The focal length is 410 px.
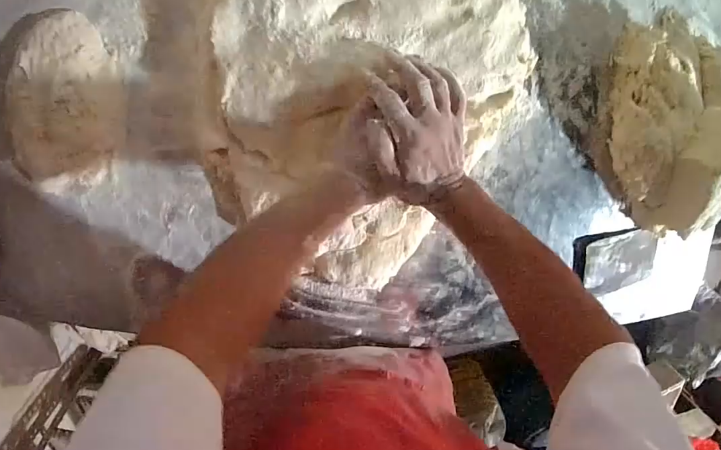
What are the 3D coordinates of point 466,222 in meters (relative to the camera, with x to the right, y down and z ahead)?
(0.103, -0.002, 0.397)

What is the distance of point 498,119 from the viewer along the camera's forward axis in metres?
0.495

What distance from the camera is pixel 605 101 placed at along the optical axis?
0.517 m

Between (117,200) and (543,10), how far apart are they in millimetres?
637

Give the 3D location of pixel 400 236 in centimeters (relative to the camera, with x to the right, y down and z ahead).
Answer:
(4.9, 1.4, 50.6)

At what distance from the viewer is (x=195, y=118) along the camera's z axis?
464mm

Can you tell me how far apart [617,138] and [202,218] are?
58.4 cm

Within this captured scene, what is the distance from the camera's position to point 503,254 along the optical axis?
0.368 metres

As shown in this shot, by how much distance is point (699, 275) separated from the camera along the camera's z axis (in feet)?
2.140

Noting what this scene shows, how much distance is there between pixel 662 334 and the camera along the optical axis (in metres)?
1.451

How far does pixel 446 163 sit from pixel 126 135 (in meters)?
0.395

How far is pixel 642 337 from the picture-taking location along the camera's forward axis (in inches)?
58.50

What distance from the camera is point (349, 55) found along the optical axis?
1.328 feet

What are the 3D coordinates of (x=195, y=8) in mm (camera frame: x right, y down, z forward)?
(-203, -263, 426)

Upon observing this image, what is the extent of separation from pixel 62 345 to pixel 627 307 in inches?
50.65

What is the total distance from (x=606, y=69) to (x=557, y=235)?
262 mm

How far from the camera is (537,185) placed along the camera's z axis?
0.546m
